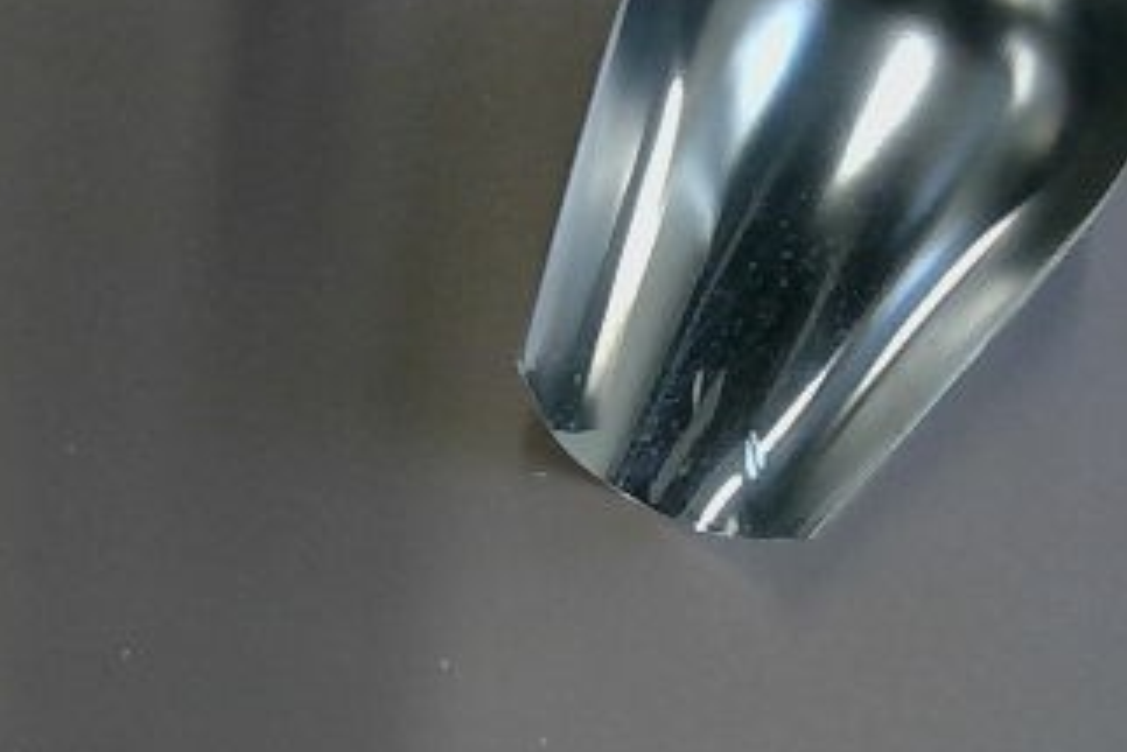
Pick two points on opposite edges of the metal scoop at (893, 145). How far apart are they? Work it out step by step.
True span: about 9.5 cm
Endpoints: (608, 50), (1096, 213)
Span in pixels = sqrt((1096 - 608)^2 + (213 - 50)^2) = 515 px
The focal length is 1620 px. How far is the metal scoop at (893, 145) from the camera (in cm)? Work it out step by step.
Depth = focal length * true span / span in pixels = 1620 * 9.5 / 515 = 29.9 cm
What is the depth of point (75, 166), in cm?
33.5
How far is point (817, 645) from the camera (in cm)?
34.2
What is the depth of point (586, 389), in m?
0.322
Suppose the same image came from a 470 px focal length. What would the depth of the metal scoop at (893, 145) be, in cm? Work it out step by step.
Depth = focal length * true span / span in pixels = 470 * 9.5 / 515 = 8.7 cm
